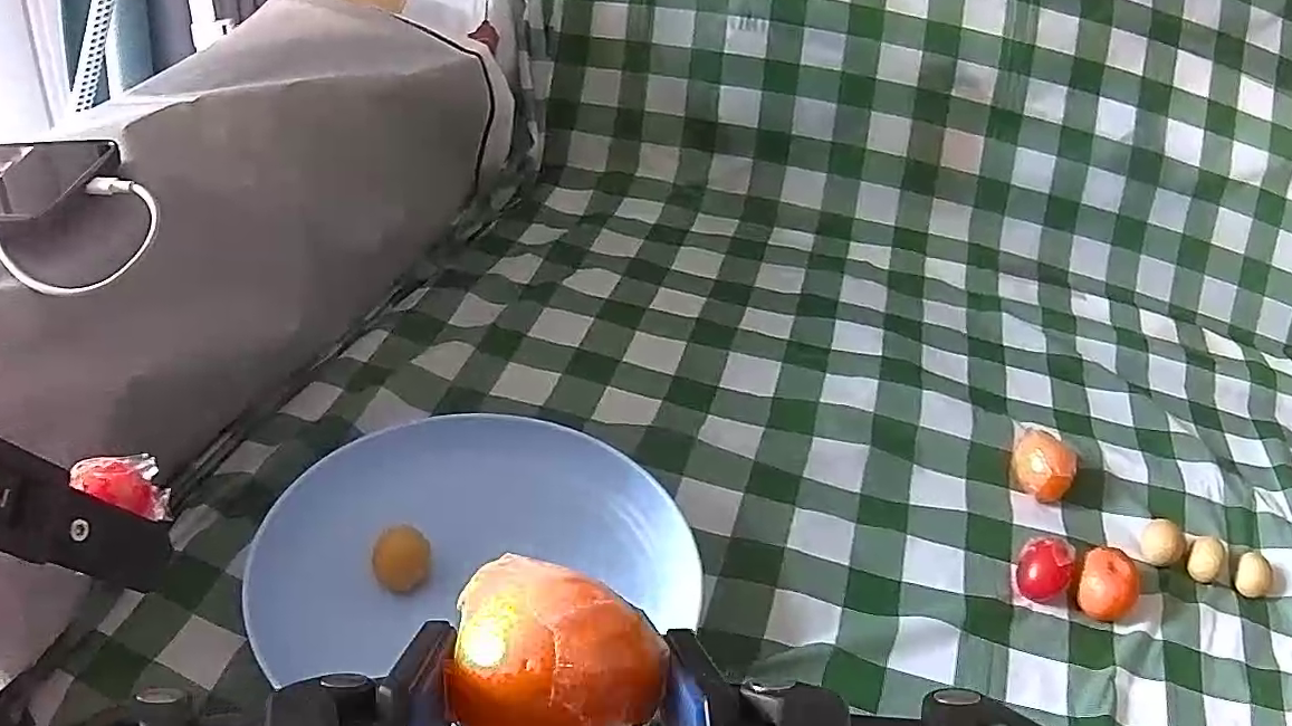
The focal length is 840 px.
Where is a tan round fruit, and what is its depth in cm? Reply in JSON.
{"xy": [399, 556], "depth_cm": 36.0}
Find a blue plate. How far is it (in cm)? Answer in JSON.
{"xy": [491, 485], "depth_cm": 40.8}
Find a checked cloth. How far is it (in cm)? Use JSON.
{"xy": [963, 92], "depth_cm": 54.6}
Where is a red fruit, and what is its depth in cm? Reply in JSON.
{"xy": [1044, 566], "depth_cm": 35.4}
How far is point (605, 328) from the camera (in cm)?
52.4
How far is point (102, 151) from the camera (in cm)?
34.8
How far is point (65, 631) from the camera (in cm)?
33.2
